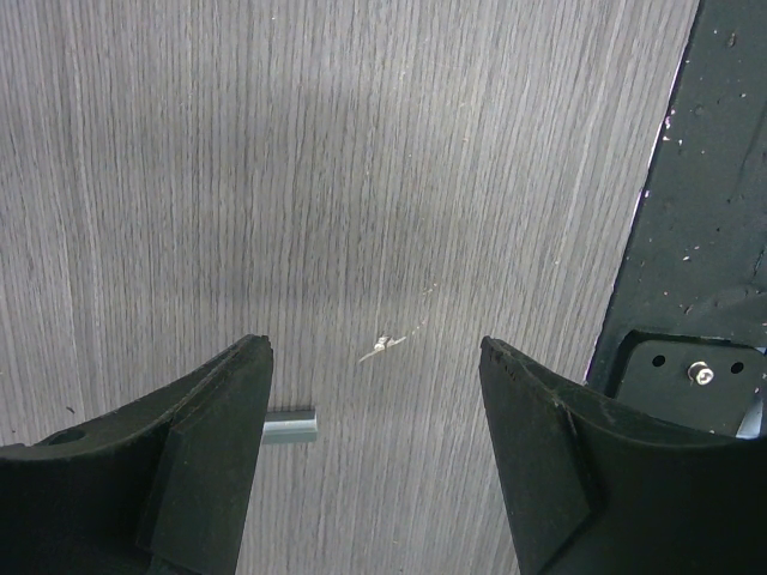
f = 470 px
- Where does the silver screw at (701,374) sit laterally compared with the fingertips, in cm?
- 15.7 centimeters to the right
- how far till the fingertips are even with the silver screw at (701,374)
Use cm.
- roughly 3.0 centimeters
